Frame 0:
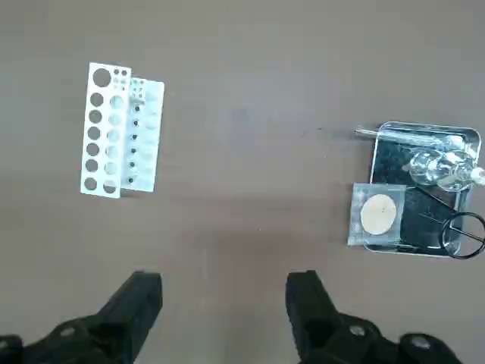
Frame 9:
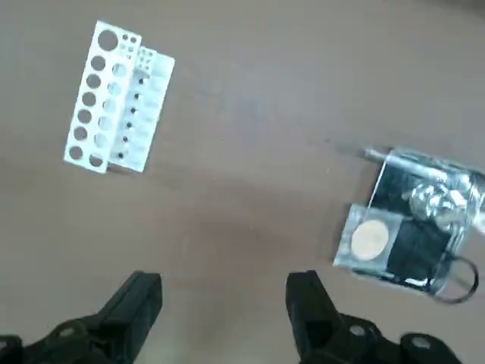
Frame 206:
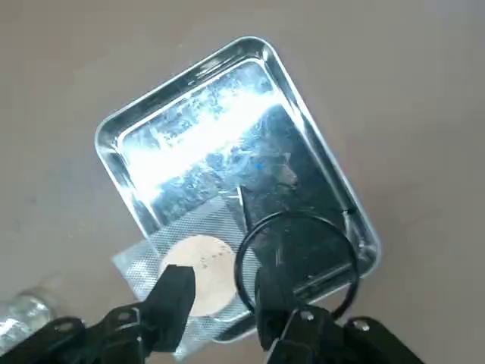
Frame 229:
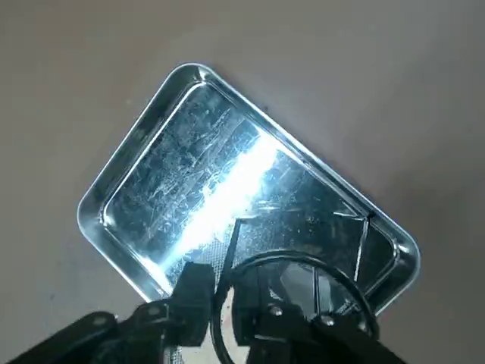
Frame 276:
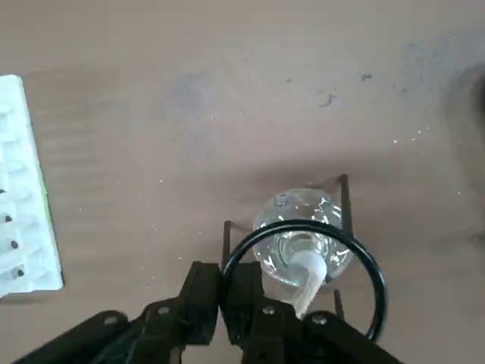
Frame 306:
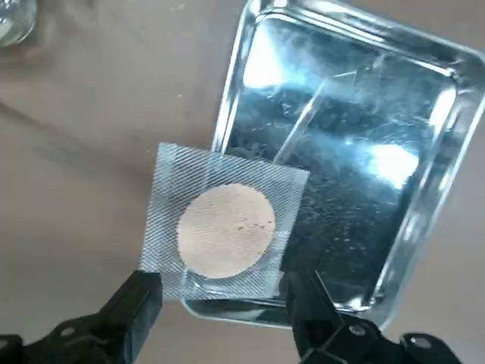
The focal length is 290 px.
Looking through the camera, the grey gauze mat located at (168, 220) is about 222 mm away.
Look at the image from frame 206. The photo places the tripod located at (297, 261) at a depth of 314 mm.
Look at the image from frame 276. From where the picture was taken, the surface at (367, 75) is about 237 mm away.
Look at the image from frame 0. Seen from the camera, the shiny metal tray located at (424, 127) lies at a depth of 579 mm.
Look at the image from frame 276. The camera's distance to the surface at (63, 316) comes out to 322 mm.
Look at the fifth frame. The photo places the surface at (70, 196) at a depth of 296 mm.
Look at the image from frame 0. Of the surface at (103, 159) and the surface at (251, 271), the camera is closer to the surface at (103, 159).
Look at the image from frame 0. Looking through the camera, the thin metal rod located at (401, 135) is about 584 mm away.
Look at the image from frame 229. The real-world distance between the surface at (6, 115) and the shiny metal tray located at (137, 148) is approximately 178 mm.
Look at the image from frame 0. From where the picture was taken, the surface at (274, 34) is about 562 mm away.
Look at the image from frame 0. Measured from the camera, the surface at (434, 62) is 565 mm away.
